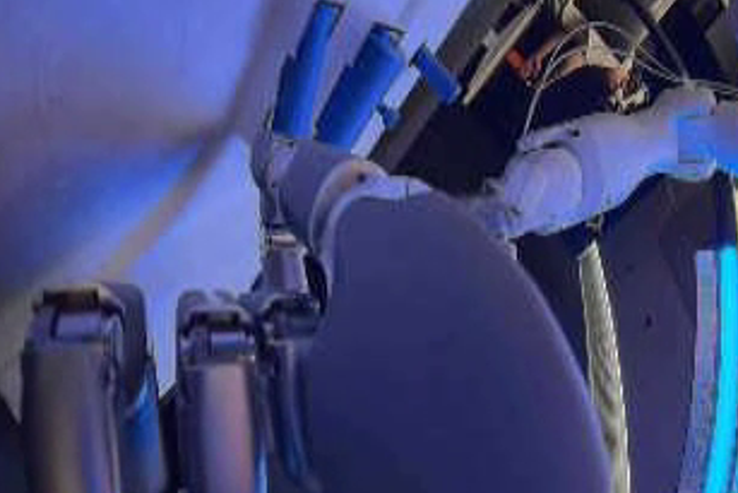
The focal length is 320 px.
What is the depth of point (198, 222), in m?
0.148
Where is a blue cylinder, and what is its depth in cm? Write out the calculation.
Location: (376, 66)
Opposite edges: (342, 75), (380, 101)
Apparent span = √((380 − 342)² + (101 − 75)²) = 46 px
Real span ≈ 1.9 cm
Depth = focal length × real span ÷ apparent span = 320 × 1.9 ÷ 46 = 13.2 cm
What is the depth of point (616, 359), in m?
1.775
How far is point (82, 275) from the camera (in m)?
0.093
